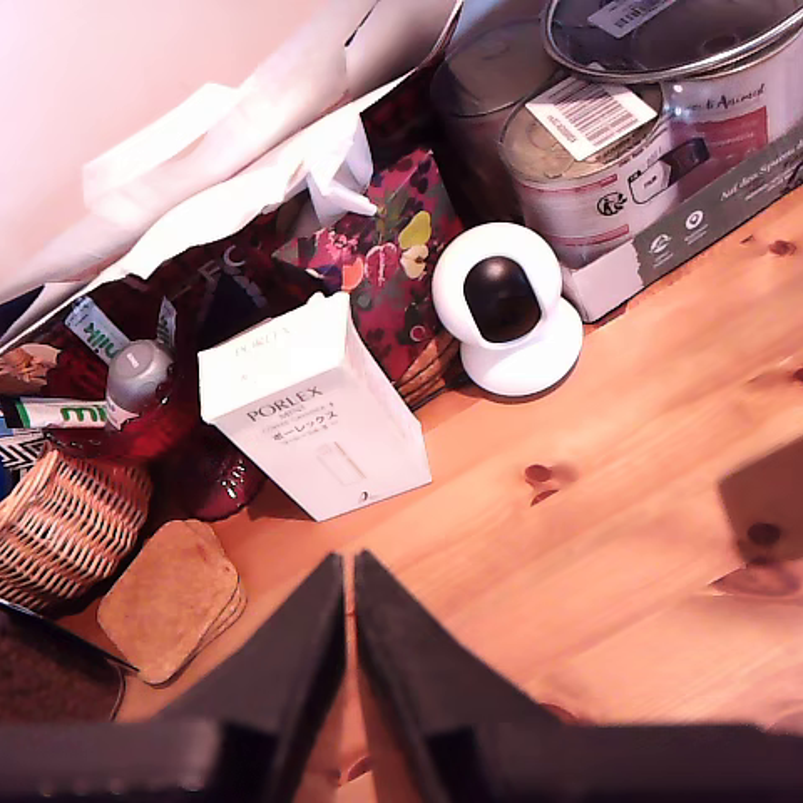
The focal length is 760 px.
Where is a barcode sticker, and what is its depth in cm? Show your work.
Pixel: (591, 114)
Endpoints: (553, 137), (623, 87)
Size in the image = √((623 − 553)² + (137 − 87)²) = 86 px
Physical size ≈ 5.3 cm
Distance from the camera = focal length × physical size / size in the image = 760 × 5.3 / 86 = 46.8 cm
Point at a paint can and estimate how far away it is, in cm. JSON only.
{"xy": [646, 141], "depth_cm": 47.2}
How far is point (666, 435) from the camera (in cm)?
46.4
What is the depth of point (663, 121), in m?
0.474
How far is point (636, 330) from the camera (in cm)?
51.9
